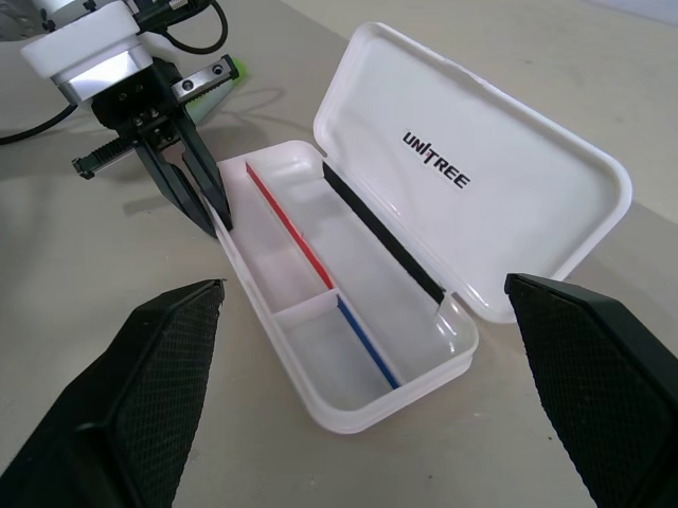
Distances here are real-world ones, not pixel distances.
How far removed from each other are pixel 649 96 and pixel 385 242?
1.111 ft

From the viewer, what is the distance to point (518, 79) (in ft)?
1.35

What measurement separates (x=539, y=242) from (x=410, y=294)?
6.8 cm

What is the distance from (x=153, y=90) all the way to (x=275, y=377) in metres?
0.17

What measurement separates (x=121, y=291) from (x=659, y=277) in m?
0.30

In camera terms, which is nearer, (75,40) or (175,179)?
(75,40)

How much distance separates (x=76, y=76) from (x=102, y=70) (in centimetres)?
1.0

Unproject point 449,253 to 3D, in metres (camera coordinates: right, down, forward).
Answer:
(0.059, 0.000, 0.212)

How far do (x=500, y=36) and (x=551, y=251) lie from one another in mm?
414

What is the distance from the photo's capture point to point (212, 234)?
0.25 metres

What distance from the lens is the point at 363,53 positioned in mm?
263

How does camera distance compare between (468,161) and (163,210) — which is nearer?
(468,161)

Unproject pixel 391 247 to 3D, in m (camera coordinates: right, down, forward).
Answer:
(0.032, -0.004, 0.233)

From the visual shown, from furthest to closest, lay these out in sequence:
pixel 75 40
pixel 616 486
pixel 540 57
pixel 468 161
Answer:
1. pixel 540 57
2. pixel 468 161
3. pixel 75 40
4. pixel 616 486

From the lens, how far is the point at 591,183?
167mm

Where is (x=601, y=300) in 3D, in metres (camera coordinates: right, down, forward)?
(0.048, 0.008, 0.074)

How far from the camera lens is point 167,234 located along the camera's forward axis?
251 millimetres

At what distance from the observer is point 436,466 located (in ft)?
0.54

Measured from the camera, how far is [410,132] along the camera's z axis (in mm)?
235

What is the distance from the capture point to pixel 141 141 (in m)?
0.24

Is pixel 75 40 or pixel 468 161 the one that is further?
pixel 468 161

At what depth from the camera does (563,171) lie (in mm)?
175

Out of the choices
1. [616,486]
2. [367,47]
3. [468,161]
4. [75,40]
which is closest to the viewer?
[616,486]
